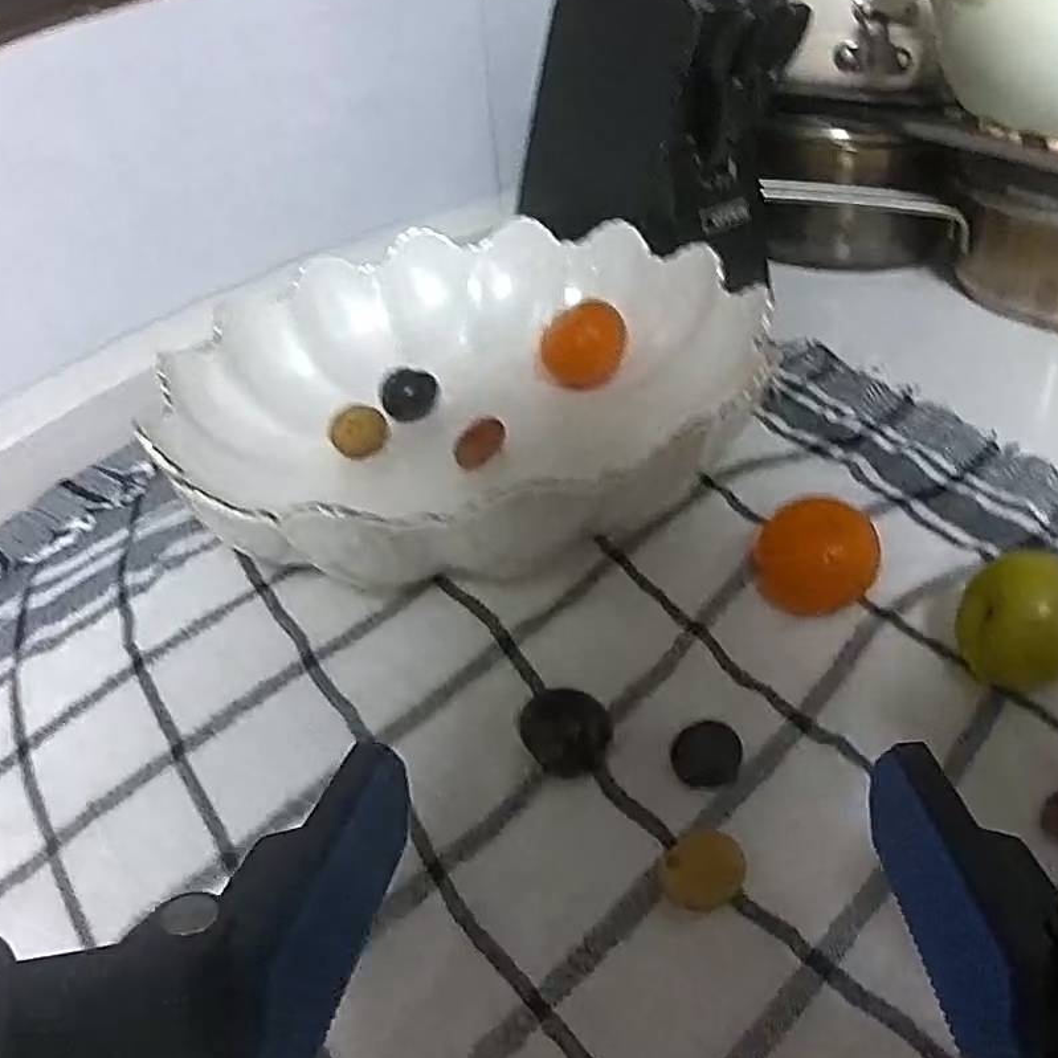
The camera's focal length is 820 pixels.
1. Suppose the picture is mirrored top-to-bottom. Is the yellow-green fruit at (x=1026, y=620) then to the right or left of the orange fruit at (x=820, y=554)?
Right
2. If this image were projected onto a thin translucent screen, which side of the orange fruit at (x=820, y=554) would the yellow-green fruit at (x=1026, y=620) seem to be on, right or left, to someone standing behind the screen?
Left
